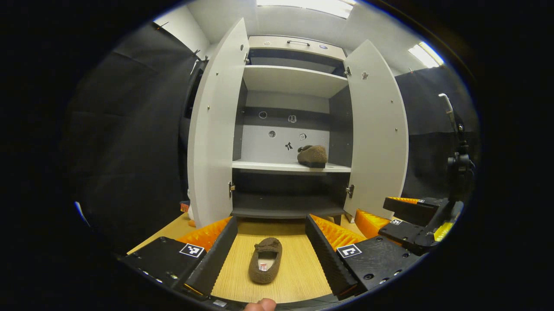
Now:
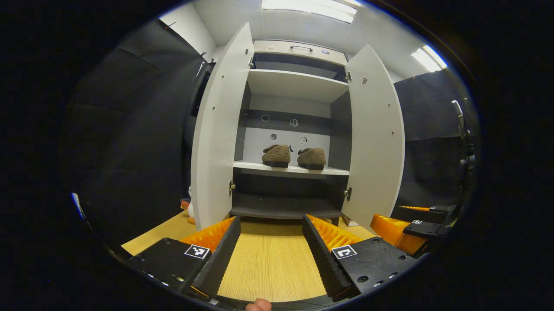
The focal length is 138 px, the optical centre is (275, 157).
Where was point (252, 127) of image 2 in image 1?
[250, 124]
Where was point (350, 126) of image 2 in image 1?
[350, 122]
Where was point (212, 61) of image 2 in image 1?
[206, 59]
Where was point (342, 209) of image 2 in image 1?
[344, 206]
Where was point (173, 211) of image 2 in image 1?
[173, 214]
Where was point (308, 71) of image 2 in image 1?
[305, 66]
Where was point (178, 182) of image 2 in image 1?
[176, 184]
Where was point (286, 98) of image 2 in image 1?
[284, 94]
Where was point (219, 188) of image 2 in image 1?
[218, 189]
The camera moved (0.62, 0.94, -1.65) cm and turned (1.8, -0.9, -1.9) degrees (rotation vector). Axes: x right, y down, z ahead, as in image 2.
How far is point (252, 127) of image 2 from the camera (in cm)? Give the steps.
In image 1: (250, 124)
Lens distortion: small
Without the rotation = (250, 124) rotated by (-1.8, 0.9, 1.9) degrees = (253, 128)
Shift in x = 253 - 252 = 1 px, too small to triangulate
Estimated depth: about 73.8 cm
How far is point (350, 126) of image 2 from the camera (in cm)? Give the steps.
In image 1: (350, 122)
Lens distortion: too large to triangulate
Estimated depth: about 51.0 cm
